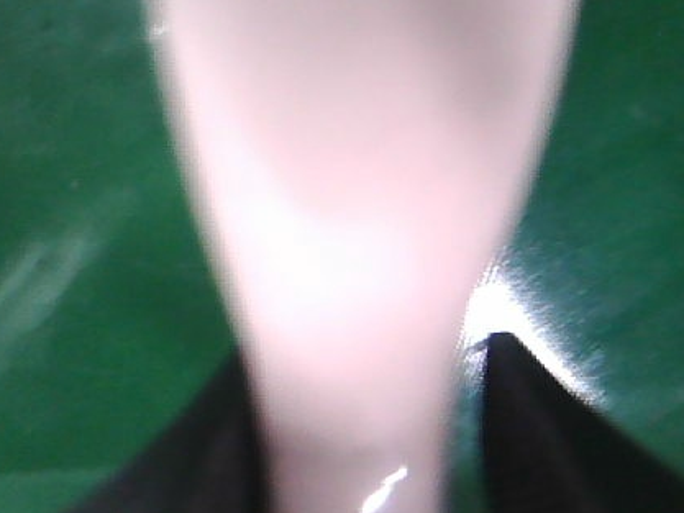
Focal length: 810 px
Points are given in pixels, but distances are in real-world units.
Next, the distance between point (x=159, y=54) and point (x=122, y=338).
The distance separating point (x=159, y=54) and point (x=122, y=338) is roughly 6.2 cm.
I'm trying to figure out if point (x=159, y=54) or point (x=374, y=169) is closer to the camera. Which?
Looking at point (x=159, y=54) and point (x=374, y=169), the camera sits closer to point (x=374, y=169).
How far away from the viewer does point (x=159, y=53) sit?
The range from the camera to point (x=159, y=53) is 13.7 cm.
